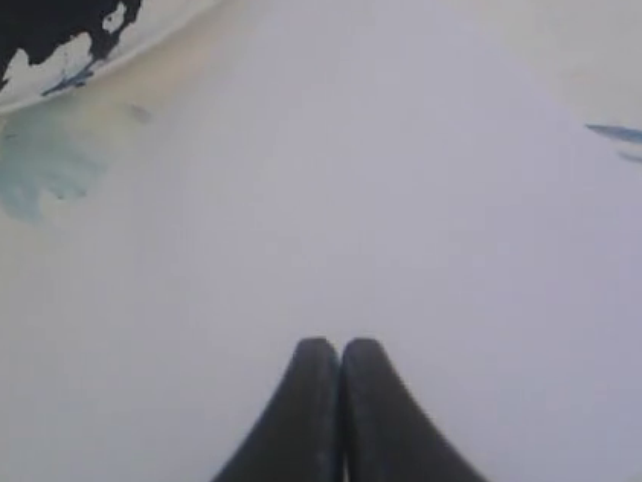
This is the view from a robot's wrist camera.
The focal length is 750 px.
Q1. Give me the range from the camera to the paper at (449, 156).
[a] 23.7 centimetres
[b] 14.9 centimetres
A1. a

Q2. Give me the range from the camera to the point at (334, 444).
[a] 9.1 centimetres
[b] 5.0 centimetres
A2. a

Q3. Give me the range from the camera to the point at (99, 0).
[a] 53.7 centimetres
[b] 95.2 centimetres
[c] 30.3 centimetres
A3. c

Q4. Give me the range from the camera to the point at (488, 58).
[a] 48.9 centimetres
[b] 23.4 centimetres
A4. b

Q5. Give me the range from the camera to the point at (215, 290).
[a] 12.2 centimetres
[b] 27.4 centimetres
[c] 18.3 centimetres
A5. b

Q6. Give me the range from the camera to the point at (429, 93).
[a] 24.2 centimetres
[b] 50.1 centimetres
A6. a

